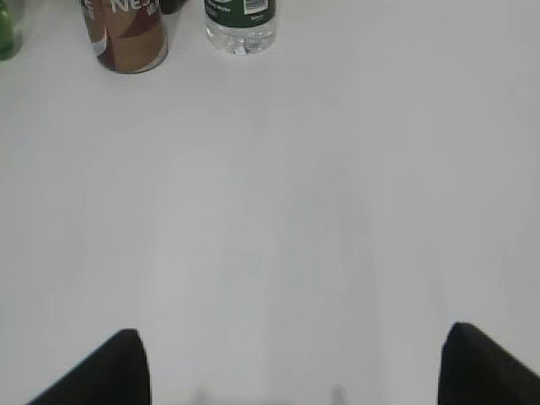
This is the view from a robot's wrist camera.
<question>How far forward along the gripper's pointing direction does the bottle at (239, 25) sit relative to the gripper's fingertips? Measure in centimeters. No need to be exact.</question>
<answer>28cm</answer>
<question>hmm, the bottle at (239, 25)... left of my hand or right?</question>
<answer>left</answer>
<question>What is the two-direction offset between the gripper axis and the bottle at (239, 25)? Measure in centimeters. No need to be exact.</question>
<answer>left by 3cm, up by 6cm</answer>
